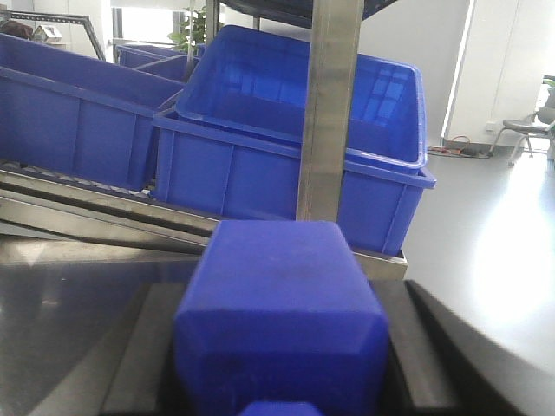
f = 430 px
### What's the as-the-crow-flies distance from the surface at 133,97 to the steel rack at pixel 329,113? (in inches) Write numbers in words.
twenty-three inches

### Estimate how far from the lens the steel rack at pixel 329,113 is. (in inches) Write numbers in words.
twenty-four inches

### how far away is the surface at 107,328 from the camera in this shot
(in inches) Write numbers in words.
twenty inches

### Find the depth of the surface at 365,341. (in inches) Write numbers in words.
three inches

